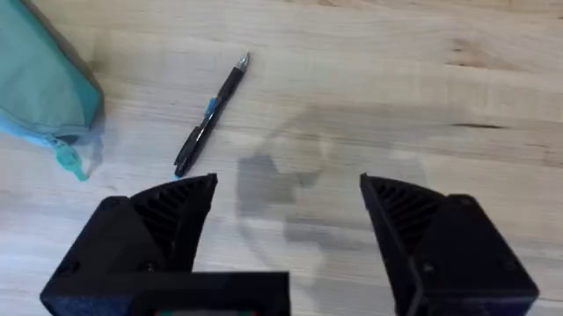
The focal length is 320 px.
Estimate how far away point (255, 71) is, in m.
0.33
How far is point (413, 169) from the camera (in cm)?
33.2
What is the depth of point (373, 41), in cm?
32.5
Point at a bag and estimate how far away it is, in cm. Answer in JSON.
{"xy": [49, 96], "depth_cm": 28.4}
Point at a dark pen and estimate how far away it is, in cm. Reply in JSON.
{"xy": [194, 144], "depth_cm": 33.1}
